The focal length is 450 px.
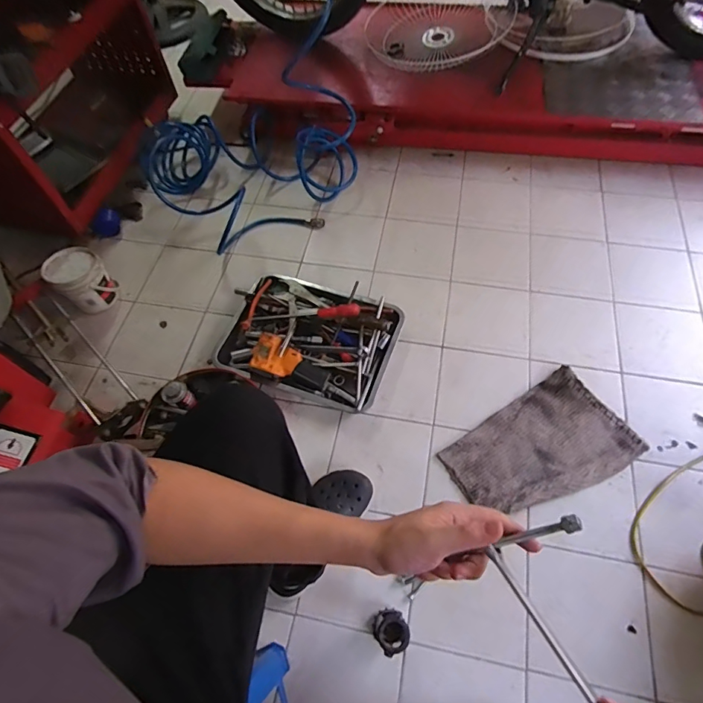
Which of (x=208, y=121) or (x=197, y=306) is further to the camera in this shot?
(x=208, y=121)

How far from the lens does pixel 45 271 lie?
1042 millimetres

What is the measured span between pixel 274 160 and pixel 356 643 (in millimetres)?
1291

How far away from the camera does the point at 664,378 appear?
98.3 cm

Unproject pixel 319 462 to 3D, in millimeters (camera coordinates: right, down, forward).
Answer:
(-67, 230, 922)

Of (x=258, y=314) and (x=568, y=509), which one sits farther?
(x=258, y=314)

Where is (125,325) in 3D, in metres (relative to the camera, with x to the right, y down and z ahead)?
(-0.569, -0.067, 1.122)

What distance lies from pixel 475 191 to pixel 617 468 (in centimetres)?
83.0

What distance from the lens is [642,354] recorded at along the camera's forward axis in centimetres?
101.2

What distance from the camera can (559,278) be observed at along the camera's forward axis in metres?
1.124

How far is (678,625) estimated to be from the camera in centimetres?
75.3

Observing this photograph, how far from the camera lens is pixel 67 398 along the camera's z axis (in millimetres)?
1030

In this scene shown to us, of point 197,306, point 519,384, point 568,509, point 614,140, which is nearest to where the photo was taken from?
point 568,509

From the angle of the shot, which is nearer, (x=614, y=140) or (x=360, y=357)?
(x=360, y=357)

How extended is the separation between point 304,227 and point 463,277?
18.27 inches

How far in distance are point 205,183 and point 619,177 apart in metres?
1.224

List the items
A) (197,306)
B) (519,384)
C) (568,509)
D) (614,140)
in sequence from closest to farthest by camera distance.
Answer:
(568,509) → (519,384) → (197,306) → (614,140)

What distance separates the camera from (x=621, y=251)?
1.156 metres

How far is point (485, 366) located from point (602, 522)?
377 millimetres

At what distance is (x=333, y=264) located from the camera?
1.199 metres

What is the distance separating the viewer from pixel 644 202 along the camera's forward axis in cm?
123.3

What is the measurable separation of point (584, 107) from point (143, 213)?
1265 mm

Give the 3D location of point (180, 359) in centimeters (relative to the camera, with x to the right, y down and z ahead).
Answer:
(-41.2, 1.9, 107.5)
